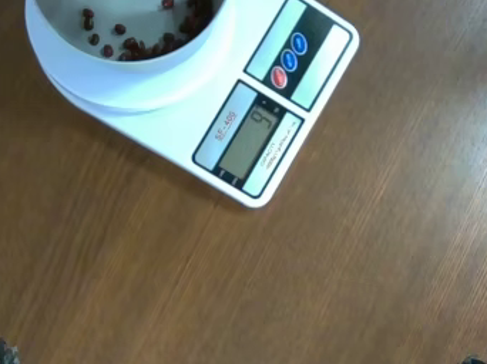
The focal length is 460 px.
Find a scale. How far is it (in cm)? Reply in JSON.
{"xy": [222, 111], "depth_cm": 32.5}
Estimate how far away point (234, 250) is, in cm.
34.0
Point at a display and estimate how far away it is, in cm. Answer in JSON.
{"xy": [255, 131], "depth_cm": 32.8}
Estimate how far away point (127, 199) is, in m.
0.343
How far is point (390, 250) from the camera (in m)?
0.340
